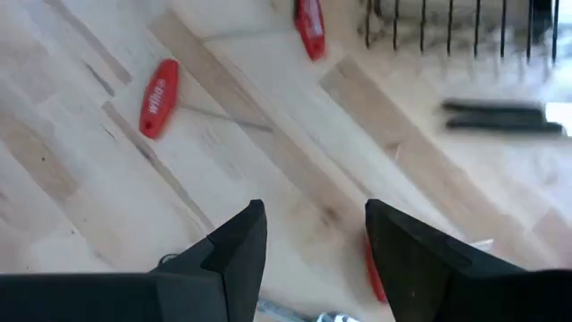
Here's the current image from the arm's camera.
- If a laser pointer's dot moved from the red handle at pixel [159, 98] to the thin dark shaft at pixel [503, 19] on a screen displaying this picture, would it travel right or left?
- Right
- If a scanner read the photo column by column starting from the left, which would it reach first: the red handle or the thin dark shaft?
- The red handle
